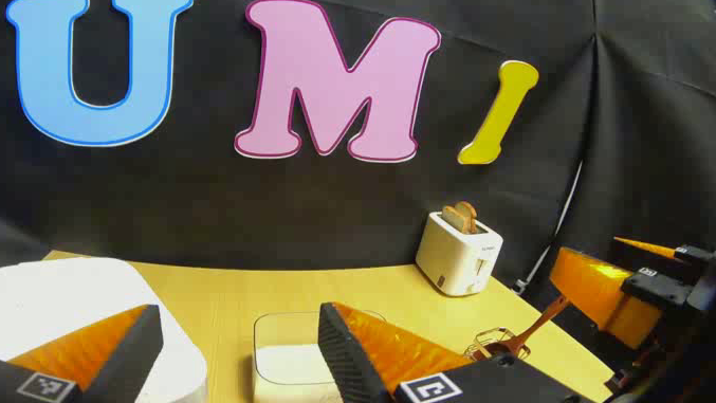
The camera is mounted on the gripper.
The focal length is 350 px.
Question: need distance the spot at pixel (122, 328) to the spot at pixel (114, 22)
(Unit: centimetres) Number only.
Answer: 50.9

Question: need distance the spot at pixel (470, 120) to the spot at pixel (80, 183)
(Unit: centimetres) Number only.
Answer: 79.0

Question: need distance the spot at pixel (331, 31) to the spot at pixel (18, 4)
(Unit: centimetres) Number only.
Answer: 53.3

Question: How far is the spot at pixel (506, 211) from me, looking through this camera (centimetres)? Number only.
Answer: 86.4

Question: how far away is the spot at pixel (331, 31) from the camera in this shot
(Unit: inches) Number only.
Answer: 18.8

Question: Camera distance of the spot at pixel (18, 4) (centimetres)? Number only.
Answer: 23.2

